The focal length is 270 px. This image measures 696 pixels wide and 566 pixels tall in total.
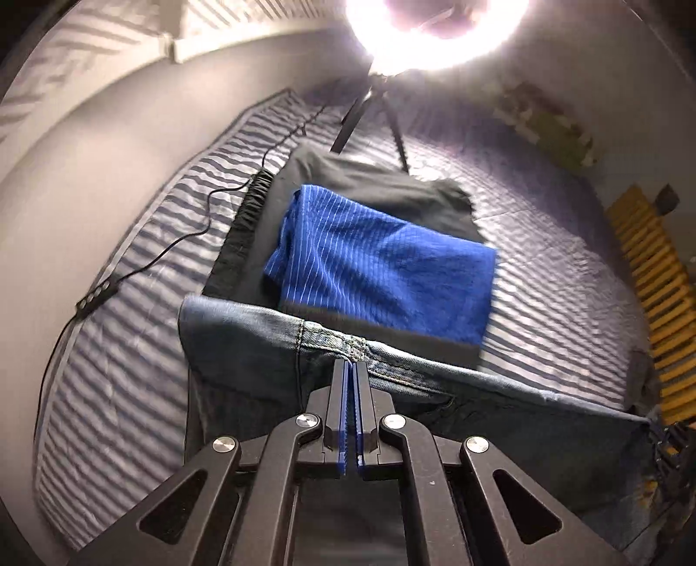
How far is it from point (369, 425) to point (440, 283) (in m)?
0.17

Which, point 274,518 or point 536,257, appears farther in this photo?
point 536,257

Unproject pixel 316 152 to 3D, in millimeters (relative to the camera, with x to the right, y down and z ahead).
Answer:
(-34, -142, 234)

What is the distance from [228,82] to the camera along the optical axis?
390 mm

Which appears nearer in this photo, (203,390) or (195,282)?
(203,390)

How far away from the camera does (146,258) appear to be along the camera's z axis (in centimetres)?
25.5

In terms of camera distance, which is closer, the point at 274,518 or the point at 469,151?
the point at 274,518

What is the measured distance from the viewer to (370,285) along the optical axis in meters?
0.20

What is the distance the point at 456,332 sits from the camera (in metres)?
0.21

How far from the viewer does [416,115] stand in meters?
0.57

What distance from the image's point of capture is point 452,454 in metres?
0.06

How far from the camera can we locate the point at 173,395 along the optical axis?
0.20 m

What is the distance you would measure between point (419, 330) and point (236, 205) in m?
0.27

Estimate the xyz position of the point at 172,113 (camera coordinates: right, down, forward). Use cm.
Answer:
(-31.4, -32.4, 30.9)

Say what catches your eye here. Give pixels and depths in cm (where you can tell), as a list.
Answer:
- jeans [260,348]
- black garment [370,183]: 23.9 cm
- ring light [435,34]
- striped bed cover [130,348]: 21.0 cm
- folded blue striped garment [383,270]: 21.1 cm

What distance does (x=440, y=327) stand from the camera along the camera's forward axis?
0.21 metres

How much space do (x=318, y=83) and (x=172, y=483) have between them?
0.79 metres

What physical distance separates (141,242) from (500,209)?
23.62 inches
